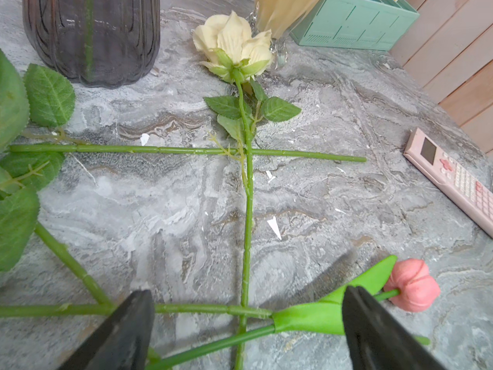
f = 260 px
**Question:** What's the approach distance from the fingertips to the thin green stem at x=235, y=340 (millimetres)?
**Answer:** 29 millimetres.

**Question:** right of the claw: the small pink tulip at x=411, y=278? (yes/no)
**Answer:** Yes.

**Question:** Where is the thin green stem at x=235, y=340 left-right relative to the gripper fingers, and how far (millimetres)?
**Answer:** Left: 8 millimetres.

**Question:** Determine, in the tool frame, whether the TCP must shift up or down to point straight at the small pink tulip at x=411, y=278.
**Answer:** Down.

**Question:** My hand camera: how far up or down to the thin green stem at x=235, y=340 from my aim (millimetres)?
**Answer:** Down: 78 millimetres.

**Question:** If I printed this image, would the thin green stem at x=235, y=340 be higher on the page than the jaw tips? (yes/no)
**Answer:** No.

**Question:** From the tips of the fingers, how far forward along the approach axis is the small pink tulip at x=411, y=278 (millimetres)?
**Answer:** 84 millimetres.

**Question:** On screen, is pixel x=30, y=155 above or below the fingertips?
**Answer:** Above.

